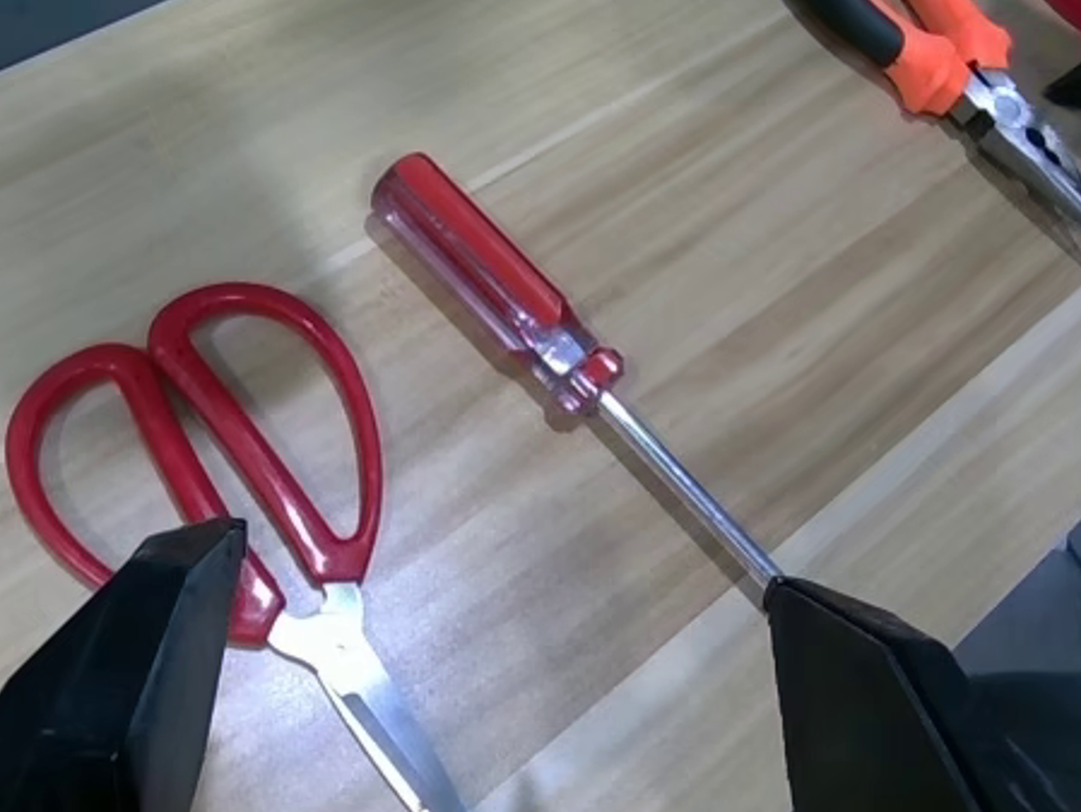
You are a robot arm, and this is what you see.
<question>Ignoring the half of the frame that the handle is in, which half remains to look at, left or right?</question>
<answer>Right</answer>
<question>If this photo were mirrored left to right, would the handle end up on the left half?</question>
<answer>No</answer>
